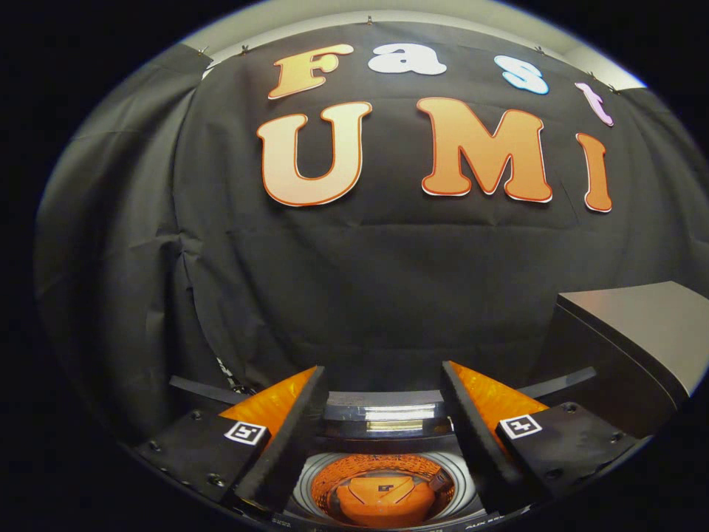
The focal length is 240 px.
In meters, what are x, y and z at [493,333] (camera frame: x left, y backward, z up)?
(-0.398, -0.590, -0.223)

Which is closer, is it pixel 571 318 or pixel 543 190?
pixel 571 318

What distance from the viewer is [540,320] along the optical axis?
550 millimetres

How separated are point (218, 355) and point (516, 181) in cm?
110.7

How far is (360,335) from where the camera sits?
26.59 inches

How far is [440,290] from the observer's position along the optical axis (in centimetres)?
59.4

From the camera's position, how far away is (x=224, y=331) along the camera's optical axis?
0.72 m

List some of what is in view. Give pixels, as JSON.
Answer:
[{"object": "orange drum", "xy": [375, 472]}, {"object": "open washing machine", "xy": [464, 488]}]

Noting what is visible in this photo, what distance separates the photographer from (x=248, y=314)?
0.75m

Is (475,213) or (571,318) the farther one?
(475,213)

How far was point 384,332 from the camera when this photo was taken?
655mm

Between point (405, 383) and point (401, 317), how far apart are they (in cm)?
28.5

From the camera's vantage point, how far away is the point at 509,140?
17.71 inches

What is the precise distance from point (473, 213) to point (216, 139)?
32.61 inches

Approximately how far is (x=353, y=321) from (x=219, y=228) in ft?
1.74

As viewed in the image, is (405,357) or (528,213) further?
(405,357)

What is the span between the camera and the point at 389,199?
0.56m

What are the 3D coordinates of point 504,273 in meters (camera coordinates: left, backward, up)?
(-0.392, -0.548, -0.018)
